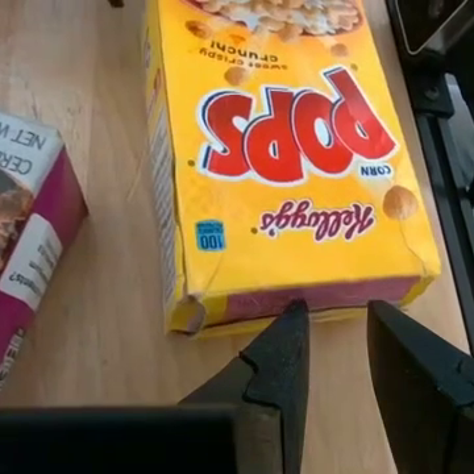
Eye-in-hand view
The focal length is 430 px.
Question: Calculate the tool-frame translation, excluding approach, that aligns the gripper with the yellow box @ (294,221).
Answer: Left: 0.4 inches / up: 0.9 inches

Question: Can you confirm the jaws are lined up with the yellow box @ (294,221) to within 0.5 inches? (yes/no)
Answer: No

